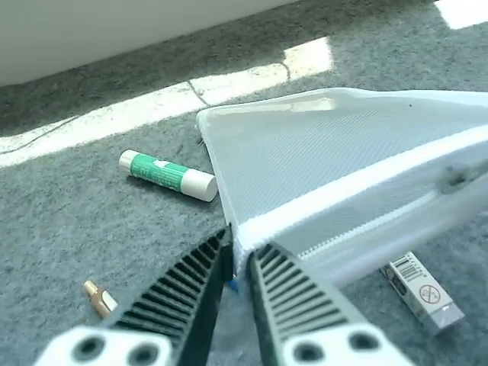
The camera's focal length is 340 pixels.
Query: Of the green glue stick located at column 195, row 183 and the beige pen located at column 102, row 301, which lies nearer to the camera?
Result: The beige pen.
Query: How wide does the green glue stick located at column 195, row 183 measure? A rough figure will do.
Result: 2 cm.
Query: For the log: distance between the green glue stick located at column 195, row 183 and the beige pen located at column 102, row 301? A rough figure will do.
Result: 10 cm.
